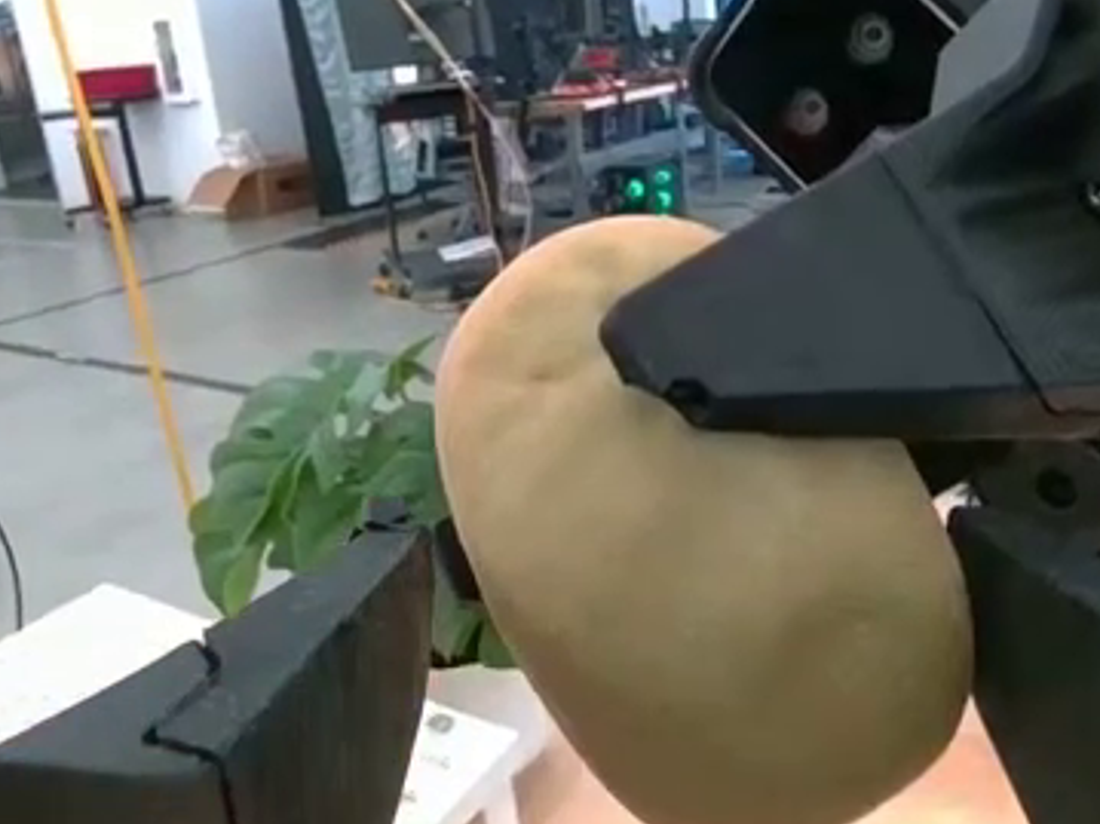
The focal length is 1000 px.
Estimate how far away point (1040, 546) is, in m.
0.094
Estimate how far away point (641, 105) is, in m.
5.327
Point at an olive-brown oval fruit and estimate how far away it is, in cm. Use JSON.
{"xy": [721, 580], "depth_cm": 8.8}
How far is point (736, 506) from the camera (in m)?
0.089
